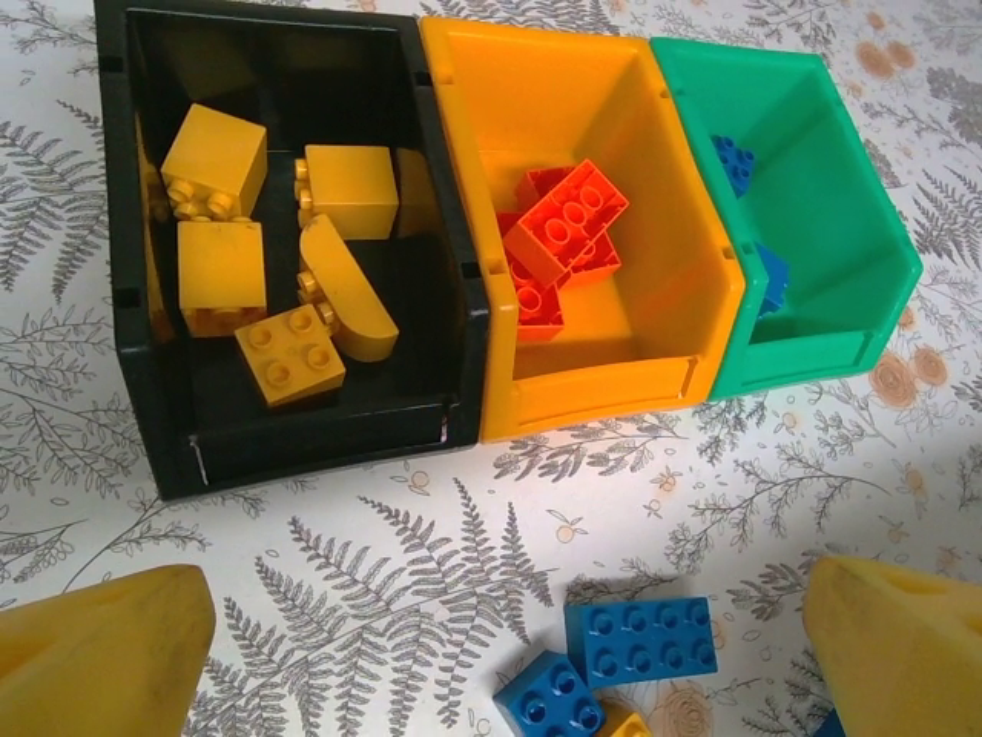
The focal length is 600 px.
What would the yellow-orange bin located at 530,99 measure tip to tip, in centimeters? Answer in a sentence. The longest visible dimension of the yellow-orange bin located at 530,99 is 18.1 cm.
